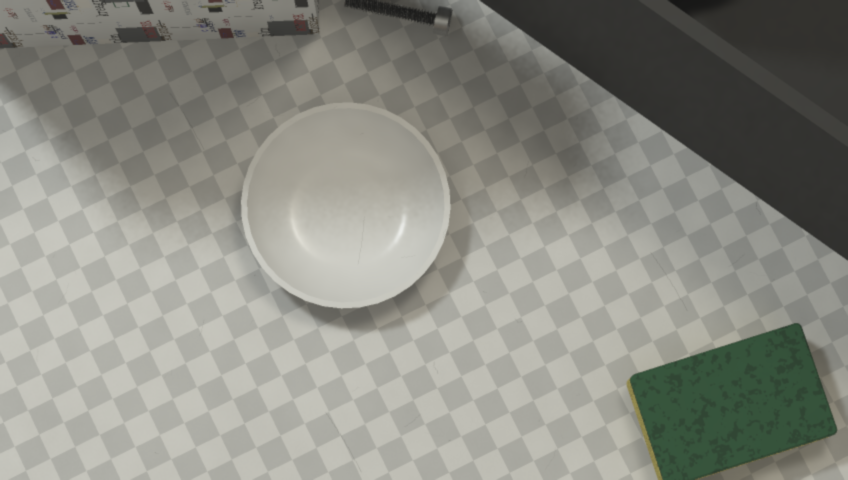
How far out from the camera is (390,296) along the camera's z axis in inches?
42.98

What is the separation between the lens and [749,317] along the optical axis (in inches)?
43.84

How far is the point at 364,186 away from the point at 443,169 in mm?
45

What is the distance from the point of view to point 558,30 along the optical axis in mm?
1093

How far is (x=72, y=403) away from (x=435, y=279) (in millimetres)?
196

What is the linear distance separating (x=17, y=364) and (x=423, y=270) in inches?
8.40

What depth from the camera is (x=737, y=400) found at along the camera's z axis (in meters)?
1.081

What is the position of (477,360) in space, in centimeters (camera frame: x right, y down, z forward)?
(2.7, 6.2, 110.9)

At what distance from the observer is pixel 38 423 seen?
110.3 cm

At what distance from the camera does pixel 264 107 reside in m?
1.131

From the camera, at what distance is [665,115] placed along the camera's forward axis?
1.102m

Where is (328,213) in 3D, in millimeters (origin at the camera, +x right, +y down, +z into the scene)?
(-49, -14, 1118)

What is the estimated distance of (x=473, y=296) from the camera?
1.115 meters

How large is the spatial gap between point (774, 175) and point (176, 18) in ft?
1.014
